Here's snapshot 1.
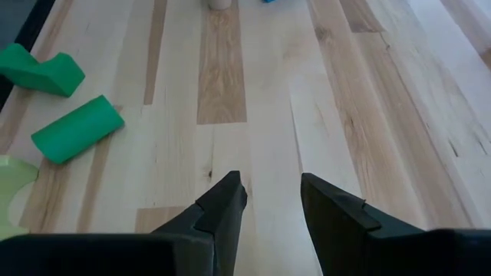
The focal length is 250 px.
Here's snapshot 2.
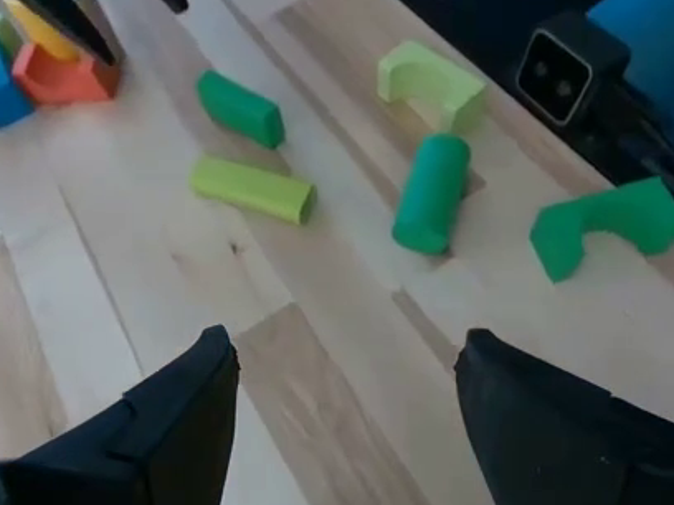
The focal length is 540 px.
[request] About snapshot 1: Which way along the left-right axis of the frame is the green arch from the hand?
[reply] left
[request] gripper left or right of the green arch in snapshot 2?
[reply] left
